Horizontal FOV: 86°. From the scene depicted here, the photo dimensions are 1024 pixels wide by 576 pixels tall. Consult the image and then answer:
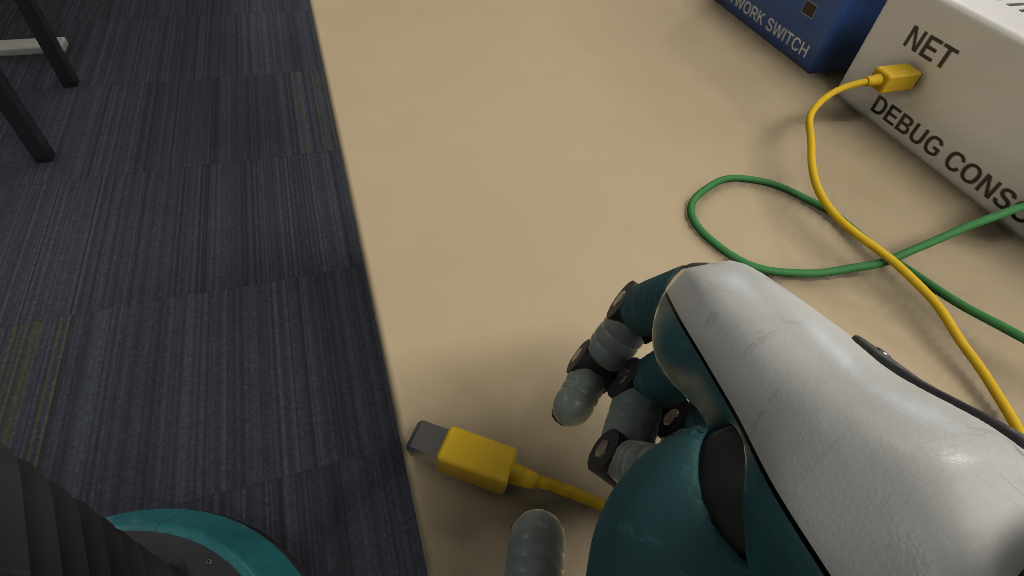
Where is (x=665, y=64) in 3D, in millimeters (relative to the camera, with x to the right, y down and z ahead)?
(127, -185, 455)

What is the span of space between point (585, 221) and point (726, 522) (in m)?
0.24

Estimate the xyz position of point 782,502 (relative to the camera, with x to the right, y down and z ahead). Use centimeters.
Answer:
(3.7, 2.9, 7.5)

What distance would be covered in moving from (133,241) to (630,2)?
1356 mm

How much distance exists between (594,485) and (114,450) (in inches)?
44.96

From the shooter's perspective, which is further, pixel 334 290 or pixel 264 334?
pixel 334 290

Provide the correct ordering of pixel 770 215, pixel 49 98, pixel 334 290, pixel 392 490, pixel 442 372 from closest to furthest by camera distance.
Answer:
1. pixel 442 372
2. pixel 770 215
3. pixel 392 490
4. pixel 334 290
5. pixel 49 98

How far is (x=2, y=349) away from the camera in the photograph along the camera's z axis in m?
1.14

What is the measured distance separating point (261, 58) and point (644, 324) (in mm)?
2236

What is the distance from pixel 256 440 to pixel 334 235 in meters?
0.58

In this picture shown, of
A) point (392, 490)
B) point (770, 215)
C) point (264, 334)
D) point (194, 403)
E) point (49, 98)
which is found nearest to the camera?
point (770, 215)

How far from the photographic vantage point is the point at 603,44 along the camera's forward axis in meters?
0.47

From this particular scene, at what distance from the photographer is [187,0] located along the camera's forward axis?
2257 millimetres

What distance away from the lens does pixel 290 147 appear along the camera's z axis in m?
1.67

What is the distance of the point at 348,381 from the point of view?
1.16 metres

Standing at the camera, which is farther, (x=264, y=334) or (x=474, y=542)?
(x=264, y=334)

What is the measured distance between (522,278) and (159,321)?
122.6 centimetres

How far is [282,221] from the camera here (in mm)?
1459

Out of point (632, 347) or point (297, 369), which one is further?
point (297, 369)

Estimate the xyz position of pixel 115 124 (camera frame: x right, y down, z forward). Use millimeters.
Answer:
(-1206, -497, 1674)

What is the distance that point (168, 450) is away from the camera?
1033 mm

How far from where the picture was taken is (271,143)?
1676 mm

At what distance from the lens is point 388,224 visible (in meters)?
0.30
